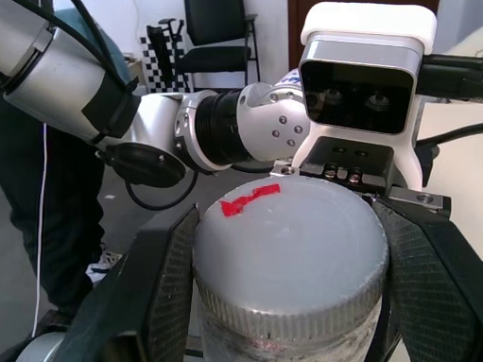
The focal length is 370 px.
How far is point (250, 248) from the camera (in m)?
0.09
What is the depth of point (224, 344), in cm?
8.6
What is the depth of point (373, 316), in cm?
9.0
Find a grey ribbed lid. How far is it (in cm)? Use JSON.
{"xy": [287, 249], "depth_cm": 8.8}
